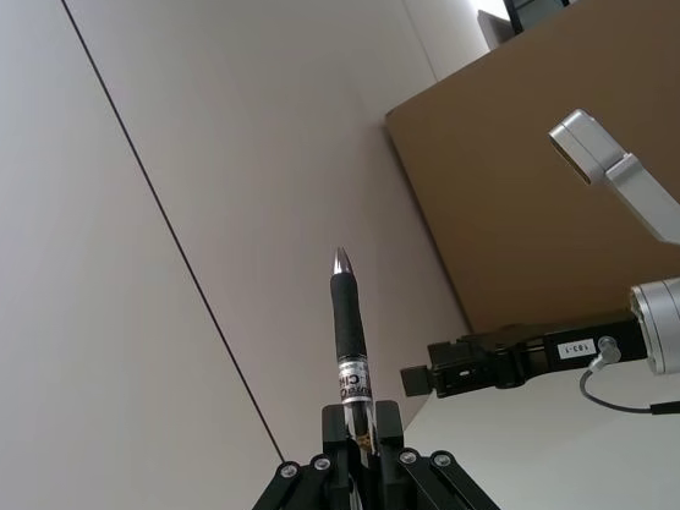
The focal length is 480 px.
[request] What is the distance between the camera and the spot at (224,378)? Give it in centimeters.
[reply] 54.0 cm
[request] How far from the camera would you say the spot at (330,36) is? Give it in centimeters.
[reply] 89.6 cm
[request] The spot at (285,409) and the spot at (285,385): distance? Give it in centimeters.
[reply] 2.8 cm
[request] How far off is the spot at (273,44) from whoever took this picture? Give it in centimeters.
[reply] 75.7 cm
[request] Is the spot at (396,137) more distant from the camera than 40 cm? Reply YES or NO.
[reply] YES
